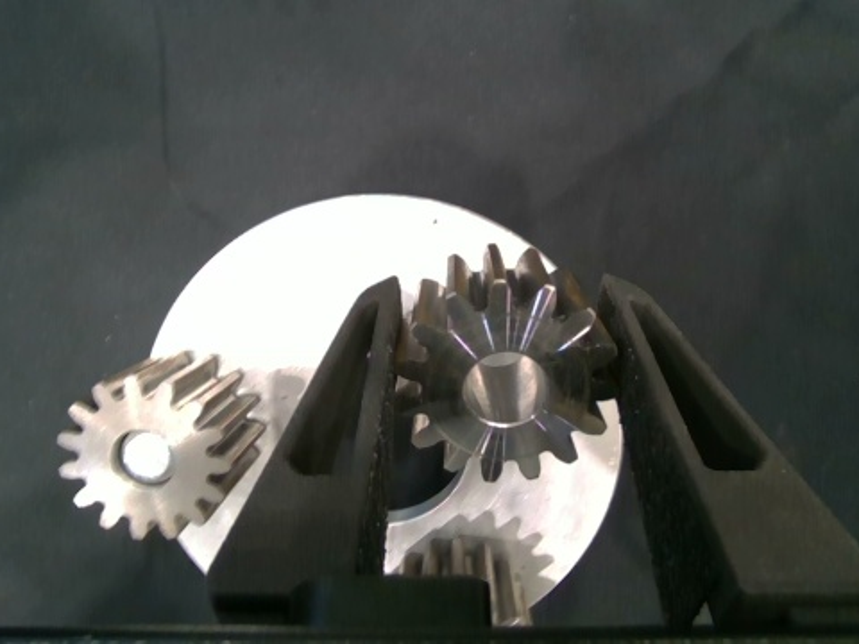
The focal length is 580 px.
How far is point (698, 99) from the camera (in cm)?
15.4
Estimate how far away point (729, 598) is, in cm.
6.5
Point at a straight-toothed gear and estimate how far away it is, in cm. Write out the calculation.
Pixel: (163, 435)
Endpoints: (126, 371), (202, 523)
Apparent span = √((202 - 126)² + (523 - 371)²) = 170 px
Actual span ≈ 4.0 cm
Depth = focal length × actual span / apparent span = 580 × 4.0 / 170 = 13.6 cm
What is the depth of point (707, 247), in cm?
16.1
